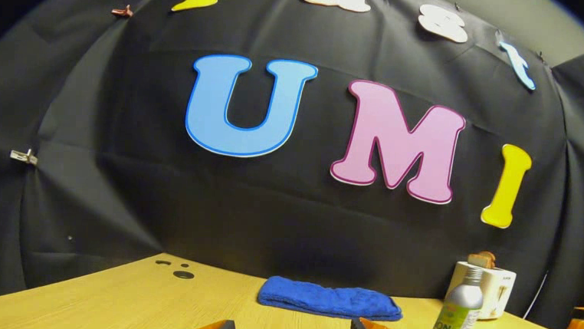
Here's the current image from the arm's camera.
hey which is further back, point (388,318) or point (286,132) -> Point (286,132).
depth of point (393,184) -> Estimated at 67.4 centimeters.
If I'm looking through this camera, how far away is point (288,47)? -> It's about 72.0 centimeters away.
